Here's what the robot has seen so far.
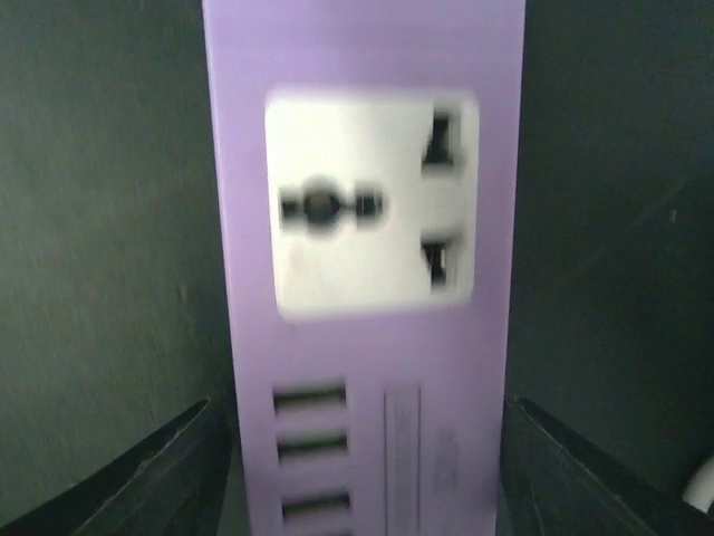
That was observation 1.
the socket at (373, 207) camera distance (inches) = 3.0
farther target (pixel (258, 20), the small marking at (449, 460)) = small marking at (449, 460)
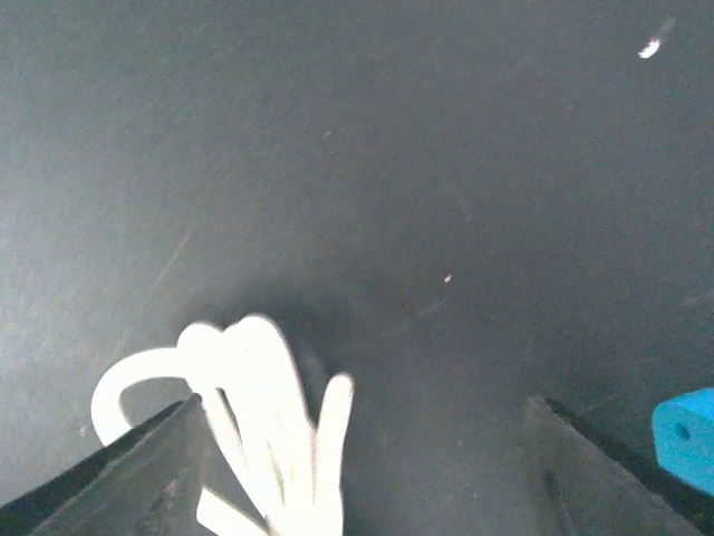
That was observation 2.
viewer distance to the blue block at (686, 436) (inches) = 5.7
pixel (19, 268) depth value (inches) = 5.6
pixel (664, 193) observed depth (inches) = 6.5
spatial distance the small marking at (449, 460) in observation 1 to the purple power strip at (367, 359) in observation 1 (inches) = 1.1
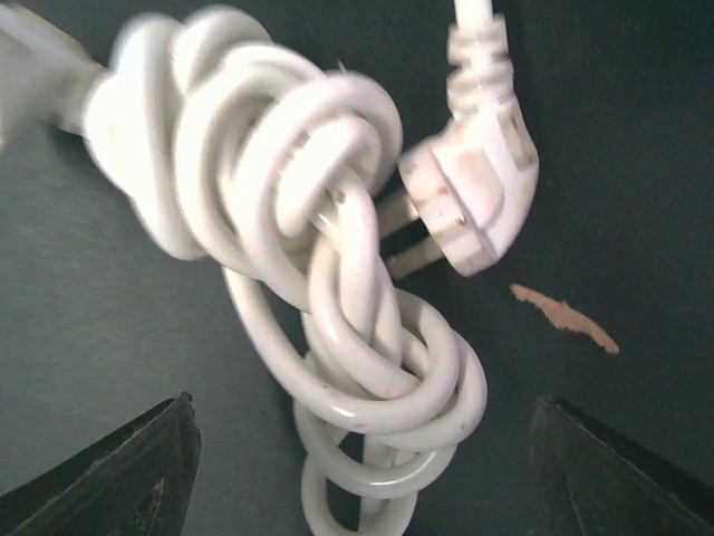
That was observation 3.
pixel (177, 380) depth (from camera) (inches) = 5.0
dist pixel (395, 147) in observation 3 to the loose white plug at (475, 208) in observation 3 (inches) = 0.9
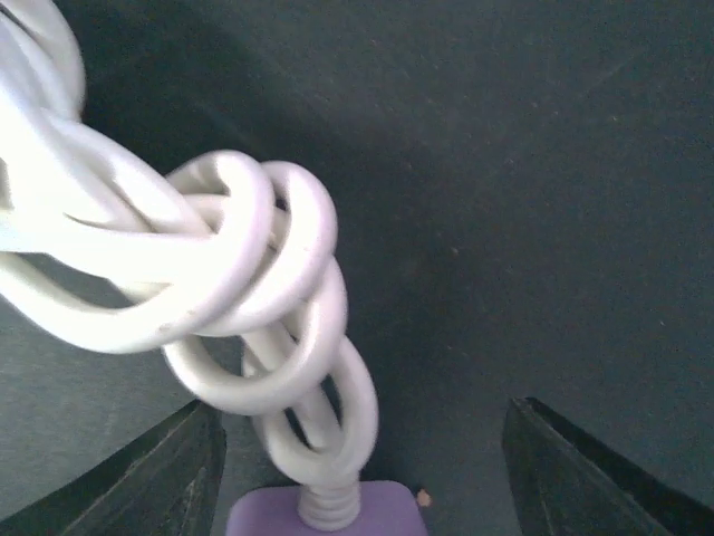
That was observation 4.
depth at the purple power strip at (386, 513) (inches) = 4.2
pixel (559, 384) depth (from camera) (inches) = 4.6
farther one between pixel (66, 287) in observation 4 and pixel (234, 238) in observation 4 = pixel (66, 287) in observation 4
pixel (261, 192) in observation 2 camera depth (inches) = 5.8
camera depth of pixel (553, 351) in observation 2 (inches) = 6.7
